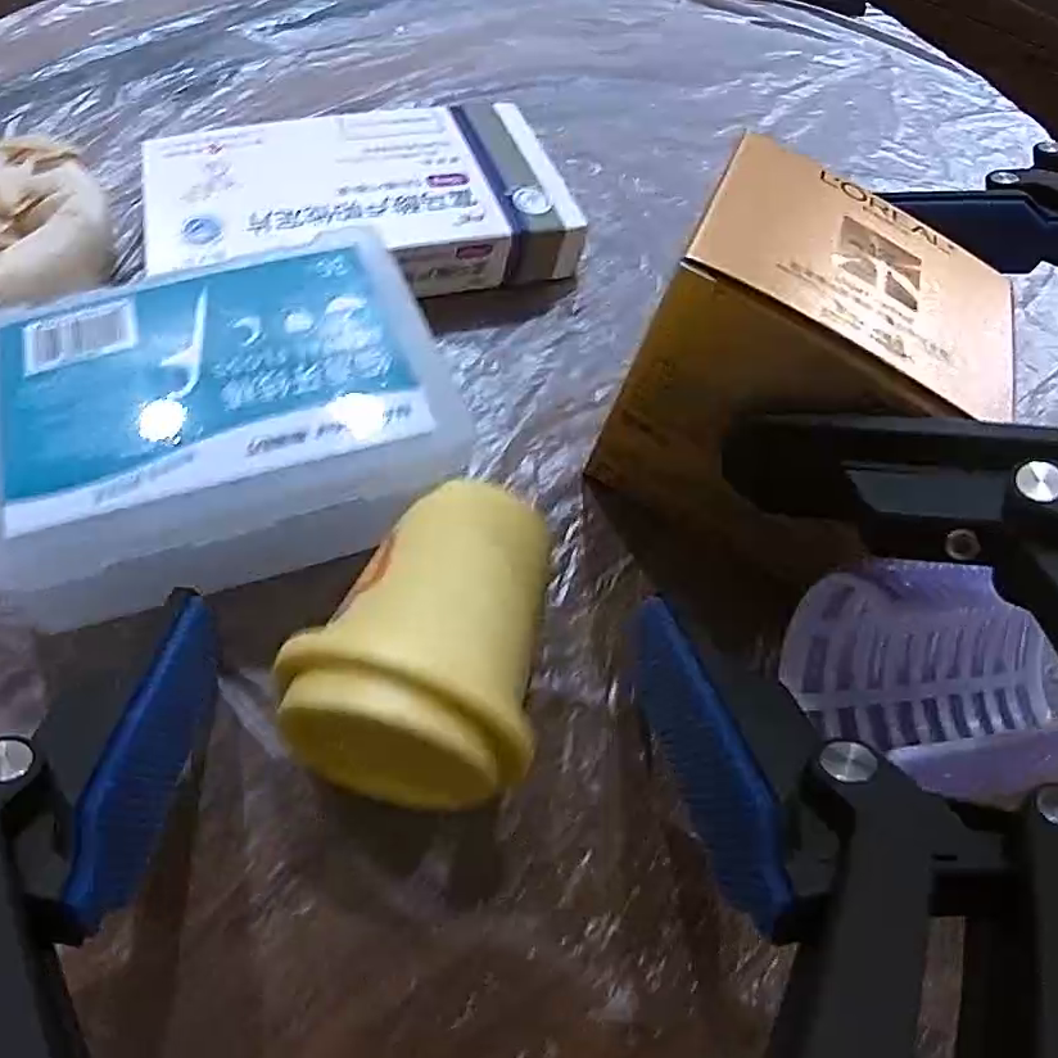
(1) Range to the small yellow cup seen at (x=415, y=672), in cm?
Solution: 9.0 centimeters
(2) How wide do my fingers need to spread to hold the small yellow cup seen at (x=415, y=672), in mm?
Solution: 32 millimeters
